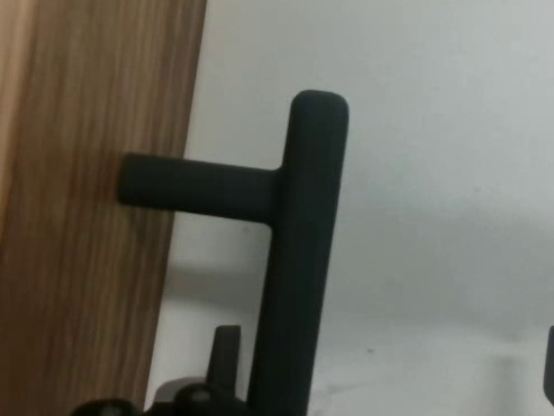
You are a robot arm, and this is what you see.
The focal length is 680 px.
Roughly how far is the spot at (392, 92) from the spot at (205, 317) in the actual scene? About 0.103 meters.
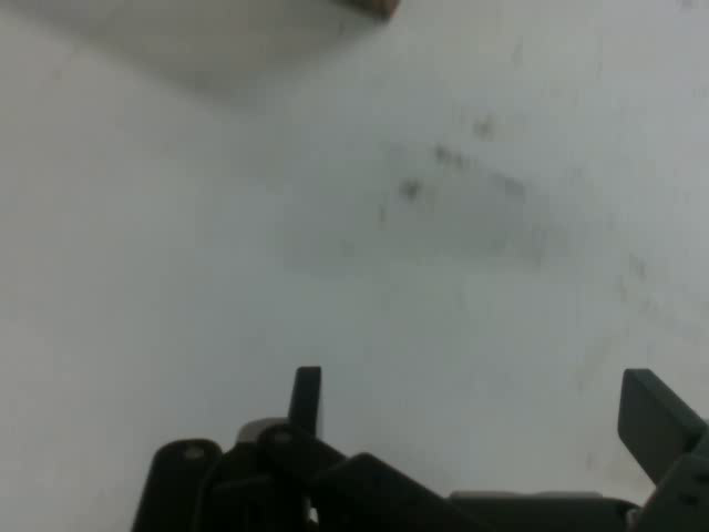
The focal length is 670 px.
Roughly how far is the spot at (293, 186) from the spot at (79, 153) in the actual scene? About 0.122 meters.
